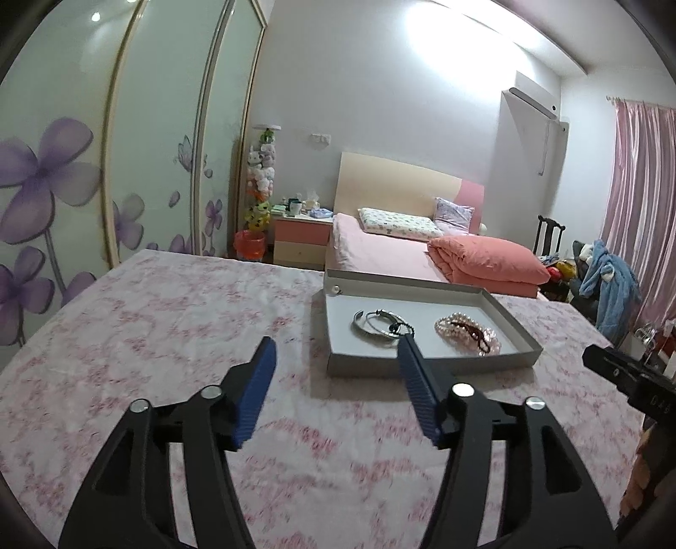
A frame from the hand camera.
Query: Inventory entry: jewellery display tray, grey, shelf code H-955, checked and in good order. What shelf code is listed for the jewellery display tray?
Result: H-955
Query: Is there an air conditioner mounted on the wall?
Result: Yes, there is.
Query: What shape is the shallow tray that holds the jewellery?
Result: Rectangular
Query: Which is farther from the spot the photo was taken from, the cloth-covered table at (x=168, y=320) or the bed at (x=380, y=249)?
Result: bed
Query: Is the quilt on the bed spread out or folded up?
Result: The quilt is folded up on the bed.
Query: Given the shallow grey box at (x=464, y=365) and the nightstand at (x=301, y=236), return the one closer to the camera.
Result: shallow grey box
